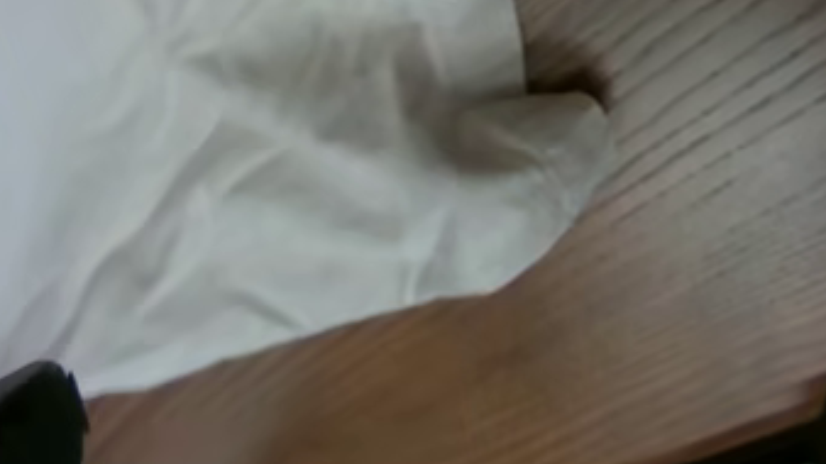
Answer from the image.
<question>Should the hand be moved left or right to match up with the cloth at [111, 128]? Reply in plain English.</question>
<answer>Relative to my fingers, the cloth at [111, 128] is on my left.</answer>
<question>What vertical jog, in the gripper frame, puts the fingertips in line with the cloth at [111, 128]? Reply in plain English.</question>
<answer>The TCP, moving up or down in the gripper frame to center on the cloth at [111, 128], needs to go 2.6 inches down.</answer>
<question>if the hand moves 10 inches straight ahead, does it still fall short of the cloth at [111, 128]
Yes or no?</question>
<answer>no</answer>
